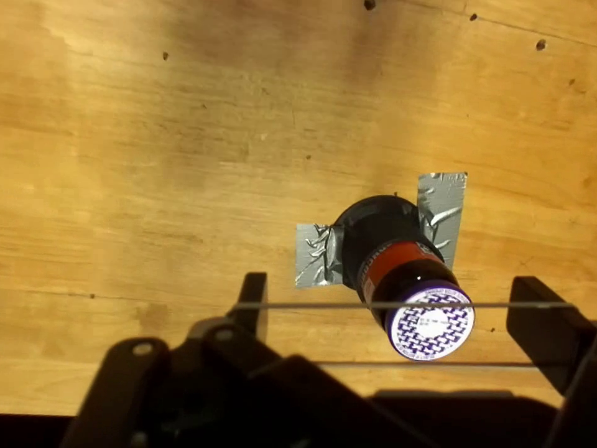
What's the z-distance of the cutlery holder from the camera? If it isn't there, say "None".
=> None
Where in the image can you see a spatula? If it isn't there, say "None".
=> None
Need depth of the black round holder from the camera. If it isn't there, say "None".
=> 42.2 cm.
How far off is pixel x=1, y=64 from whoever took this picture?
=> 35.1 cm.
